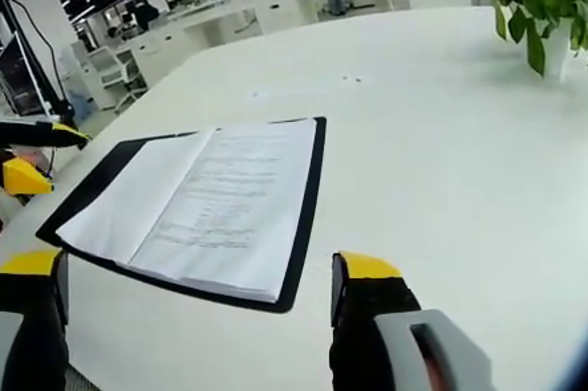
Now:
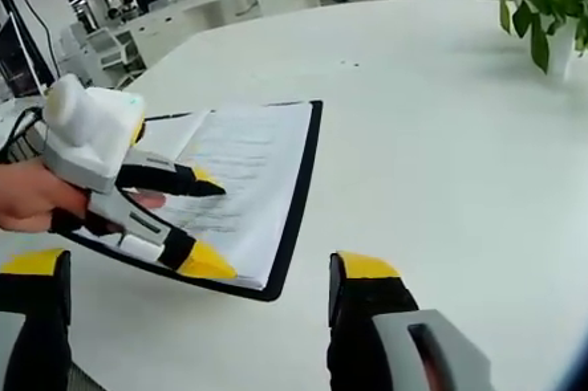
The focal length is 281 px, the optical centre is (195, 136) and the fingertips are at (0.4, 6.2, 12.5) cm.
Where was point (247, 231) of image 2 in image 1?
[258, 246]
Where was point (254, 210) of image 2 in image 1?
[263, 225]
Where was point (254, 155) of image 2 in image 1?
[261, 172]
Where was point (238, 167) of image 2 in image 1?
[246, 184]
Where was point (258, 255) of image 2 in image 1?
[269, 269]
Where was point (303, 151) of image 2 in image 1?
[309, 167]
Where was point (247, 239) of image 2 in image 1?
[258, 254]
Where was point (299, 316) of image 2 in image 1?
[306, 323]
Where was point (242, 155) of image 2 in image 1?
[249, 173]
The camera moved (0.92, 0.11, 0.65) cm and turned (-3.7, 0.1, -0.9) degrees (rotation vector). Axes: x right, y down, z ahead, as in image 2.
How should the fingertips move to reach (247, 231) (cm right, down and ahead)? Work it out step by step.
Match in image 1: (258, 246)
Lens distortion: small
Without the rotation = (258, 246) rotated by (3.7, -0.1, 0.9) degrees = (255, 226)
Shift in x = 255 - 247 = 8 px, too small to triangulate
Depth ≈ 26.3 cm
Right of the camera ≈ 5.1 cm
Down from the camera ≈ 9.4 cm
From the fingertips = (right, down, depth) - fingertips = (5.1, 9.4, 26.3) - (0.4, 6.2, 12.5) = (4.7, 3.2, 13.8) cm
Would closing now pinch that exact spot? no
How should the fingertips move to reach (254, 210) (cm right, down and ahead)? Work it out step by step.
Match in image 1: (263, 225)
Lens distortion: small
Without the rotation = (263, 225) rotated by (3.7, -0.1, 0.9) degrees = (260, 206)
Shift in x = 260 - 254 = 6 px, too small to triangulate
Depth ≈ 28.3 cm
Right of the camera ≈ 6.1 cm
Down from the camera ≈ 7.8 cm
From the fingertips = (right, down, depth) - fingertips = (6.1, 7.8, 28.3) - (0.4, 6.2, 12.5) = (5.7, 1.6, 15.8) cm
Would closing now pinch that exact spot? no
